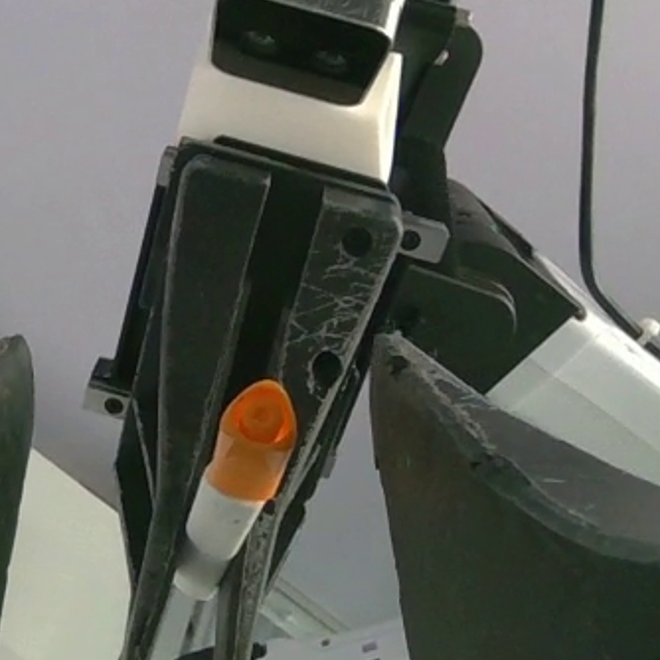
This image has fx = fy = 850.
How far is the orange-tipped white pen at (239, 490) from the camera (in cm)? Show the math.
Physical span ≈ 1.2 cm
Opposite edges: (205, 479), (267, 500)
Apparent span = √((267 - 205)² + (500 - 479)²) = 65 px
Distance from the camera = focal length · physical span / apparent span = 850 · 1.2 / 65 = 15.7 cm
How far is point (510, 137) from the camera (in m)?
0.658
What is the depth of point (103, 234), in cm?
74.5
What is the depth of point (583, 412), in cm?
34.0
